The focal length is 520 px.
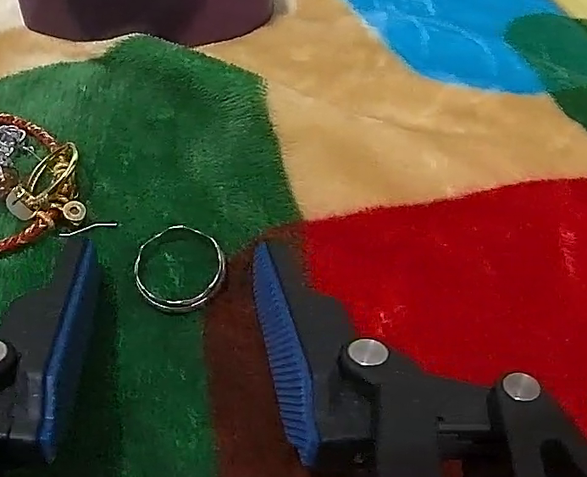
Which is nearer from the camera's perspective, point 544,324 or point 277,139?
point 544,324

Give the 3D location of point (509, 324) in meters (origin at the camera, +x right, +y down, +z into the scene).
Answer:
(0.052, 0.022, 0.116)

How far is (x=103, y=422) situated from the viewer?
10.0cm

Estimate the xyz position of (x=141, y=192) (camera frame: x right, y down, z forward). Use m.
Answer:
(-0.041, -0.012, 0.136)

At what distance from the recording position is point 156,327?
0.115m

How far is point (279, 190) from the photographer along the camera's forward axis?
5.39 inches

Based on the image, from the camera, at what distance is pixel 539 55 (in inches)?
7.10

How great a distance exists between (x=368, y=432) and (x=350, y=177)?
3.00 inches

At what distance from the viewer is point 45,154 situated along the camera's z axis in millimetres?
140

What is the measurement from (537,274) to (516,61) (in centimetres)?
9.3

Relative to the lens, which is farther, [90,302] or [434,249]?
[434,249]

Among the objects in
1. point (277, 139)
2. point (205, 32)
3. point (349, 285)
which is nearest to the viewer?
point (349, 285)

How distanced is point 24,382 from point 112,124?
0.098m

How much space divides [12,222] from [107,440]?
6.7 centimetres

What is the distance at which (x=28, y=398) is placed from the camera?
7.0 cm

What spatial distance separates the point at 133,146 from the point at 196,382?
7.3cm

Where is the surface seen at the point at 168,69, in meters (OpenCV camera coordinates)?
(-0.039, -0.052, 0.154)

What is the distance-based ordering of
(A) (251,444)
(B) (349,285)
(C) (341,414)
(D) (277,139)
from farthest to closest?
(D) (277,139) > (B) (349,285) > (A) (251,444) > (C) (341,414)

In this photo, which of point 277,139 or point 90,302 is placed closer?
point 90,302

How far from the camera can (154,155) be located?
143mm

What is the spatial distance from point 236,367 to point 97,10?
0.430 feet

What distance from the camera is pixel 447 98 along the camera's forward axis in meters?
0.159

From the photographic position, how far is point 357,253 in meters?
0.126
